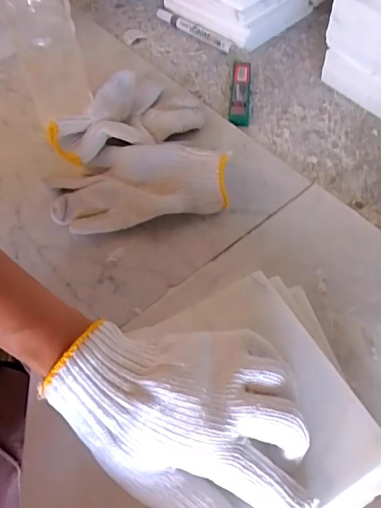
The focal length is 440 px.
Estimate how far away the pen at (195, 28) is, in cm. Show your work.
Edge pixels: (157, 10), (231, 49)
Actual size parallel to the image plane: about 12.0 cm
Apparent size = sqrt((231 - 157)^2 + (49 - 10)^2) = 84 px
Distance from the camera = focal length * actual size / apparent size = 440 * 12.0 / 84 = 62.9 cm
